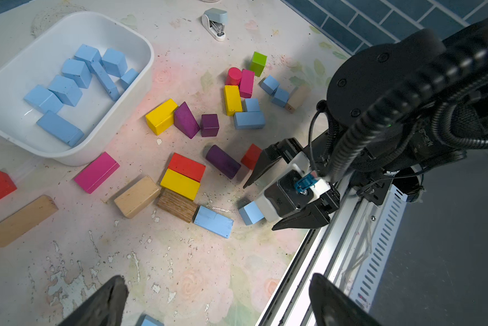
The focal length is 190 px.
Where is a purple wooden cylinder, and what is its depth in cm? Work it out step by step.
Pixel: (221, 160)
Opposite edges: (208, 150), (236, 172)
Size in pixels = sqrt((236 - 208)^2 + (172 - 150)^2) = 36 px
Real size ≈ 5.9 cm
Distance from the camera = focal length * real size / size in pixels = 190 * 5.9 / 36 = 31.1 cm
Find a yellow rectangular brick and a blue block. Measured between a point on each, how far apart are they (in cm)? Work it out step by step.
Yellow rectangular brick: pixel (160, 118), depth ≈ 32.3 cm
Blue block: pixel (212, 221), depth ≈ 29.8 cm
Difference in the image plane ≈ 18.3 cm
Depth difference = 32.3 - 29.8 = 2.5 cm
Total distance = sqrt(difference in the image plane^2 + depth difference^2) = sqrt(18.3^2 + 2.5^2) = 18.5 cm
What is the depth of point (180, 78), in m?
0.390
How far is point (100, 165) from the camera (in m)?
0.294
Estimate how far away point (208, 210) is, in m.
0.302
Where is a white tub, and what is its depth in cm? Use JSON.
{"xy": [1, 110], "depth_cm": 26.7}
